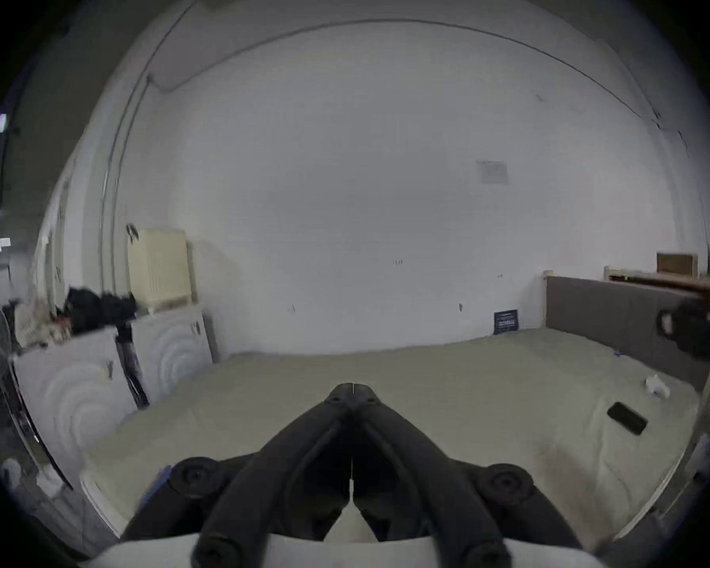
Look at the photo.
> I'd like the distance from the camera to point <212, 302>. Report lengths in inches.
About 53.0 in from the camera.
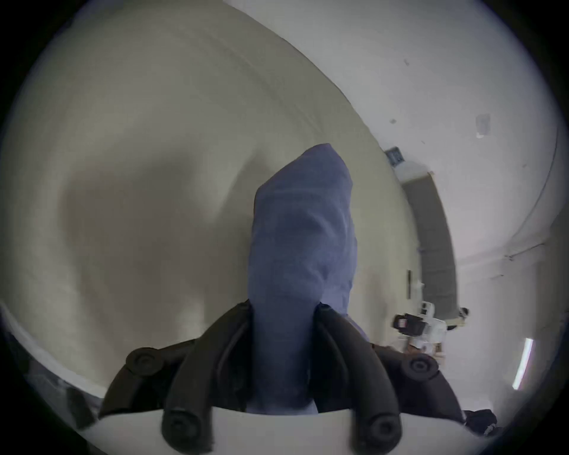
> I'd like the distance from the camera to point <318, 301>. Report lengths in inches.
About 3.6 in from the camera.
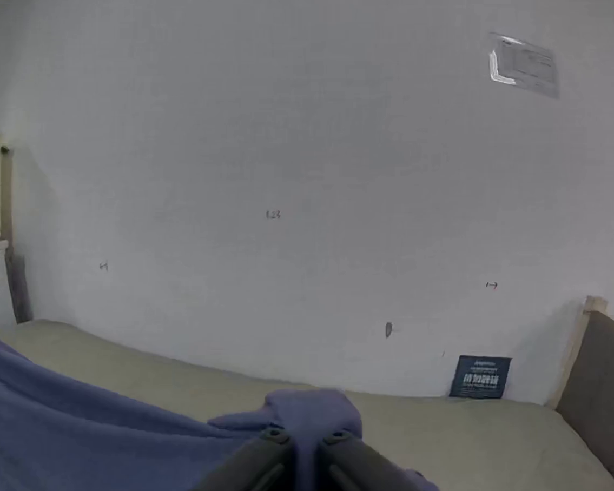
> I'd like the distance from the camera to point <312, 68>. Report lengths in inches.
About 29.8 in from the camera.
